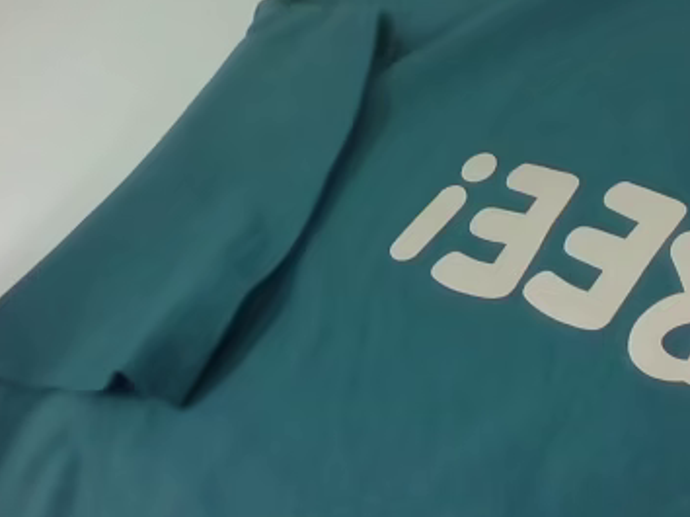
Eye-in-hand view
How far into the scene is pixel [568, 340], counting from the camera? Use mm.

359 mm

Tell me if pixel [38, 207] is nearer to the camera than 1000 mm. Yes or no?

yes

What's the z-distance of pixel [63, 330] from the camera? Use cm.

49.2 cm

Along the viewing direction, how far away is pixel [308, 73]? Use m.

0.503 m

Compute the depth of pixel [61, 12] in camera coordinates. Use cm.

70.6 cm

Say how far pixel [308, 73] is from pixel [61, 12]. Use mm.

261 mm

